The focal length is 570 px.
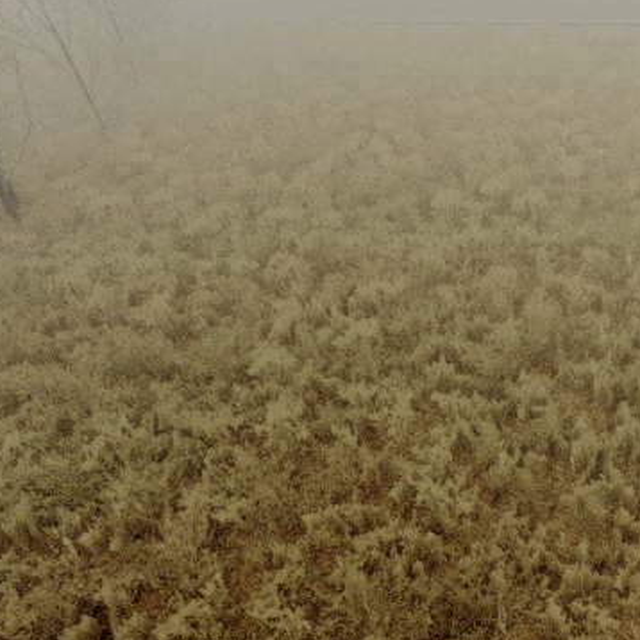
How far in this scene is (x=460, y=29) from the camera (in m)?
19.6

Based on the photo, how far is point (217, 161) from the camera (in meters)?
13.2

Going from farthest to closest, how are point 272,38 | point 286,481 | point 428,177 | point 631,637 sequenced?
1. point 272,38
2. point 428,177
3. point 286,481
4. point 631,637

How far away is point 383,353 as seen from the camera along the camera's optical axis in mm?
7412

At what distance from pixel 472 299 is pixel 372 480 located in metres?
3.01

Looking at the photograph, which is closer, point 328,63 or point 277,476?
point 277,476

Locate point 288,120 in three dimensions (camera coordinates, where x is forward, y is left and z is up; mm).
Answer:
(14930, 686, 5040)

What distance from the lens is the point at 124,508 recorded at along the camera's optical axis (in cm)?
569

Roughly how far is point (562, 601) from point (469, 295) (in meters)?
4.38

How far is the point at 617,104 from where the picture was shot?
37.4 ft

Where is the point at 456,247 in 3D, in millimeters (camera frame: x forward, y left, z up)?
(8578, -2123, 1115)

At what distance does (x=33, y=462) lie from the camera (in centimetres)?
685

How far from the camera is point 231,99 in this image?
17101mm

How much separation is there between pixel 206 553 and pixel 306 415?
2.00 meters

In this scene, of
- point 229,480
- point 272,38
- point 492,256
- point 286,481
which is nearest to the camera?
point 229,480

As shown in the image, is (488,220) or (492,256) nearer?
(492,256)

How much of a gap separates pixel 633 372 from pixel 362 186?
6.53m

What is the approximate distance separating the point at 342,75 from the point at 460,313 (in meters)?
12.7

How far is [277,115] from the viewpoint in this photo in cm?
1534

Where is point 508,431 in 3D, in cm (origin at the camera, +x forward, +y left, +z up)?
(543, -188, -111)

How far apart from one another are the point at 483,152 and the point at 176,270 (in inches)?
250

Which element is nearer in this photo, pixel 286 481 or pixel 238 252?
pixel 286 481

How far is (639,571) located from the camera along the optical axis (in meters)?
3.95
